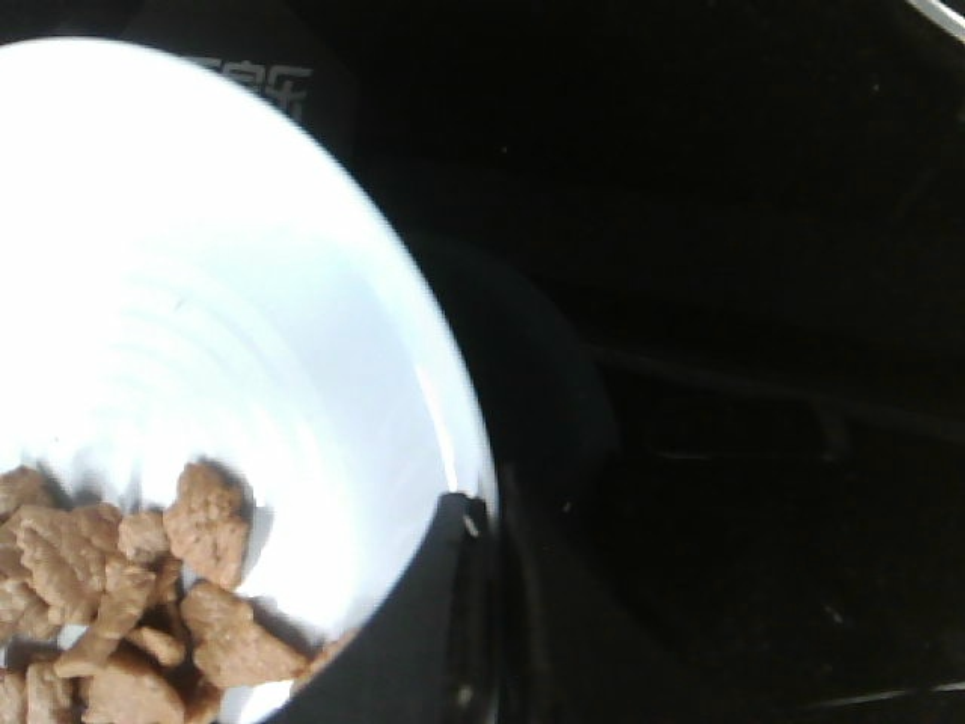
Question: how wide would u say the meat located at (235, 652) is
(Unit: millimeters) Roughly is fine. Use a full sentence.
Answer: The breadth of the meat located at (235, 652) is about 12 mm.

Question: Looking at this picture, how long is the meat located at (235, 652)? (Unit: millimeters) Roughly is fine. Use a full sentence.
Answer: End to end, the meat located at (235, 652) spans about 23 mm.

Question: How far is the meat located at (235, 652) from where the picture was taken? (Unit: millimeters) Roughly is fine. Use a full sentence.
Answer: The photo places the meat located at (235, 652) at a depth of 132 mm.

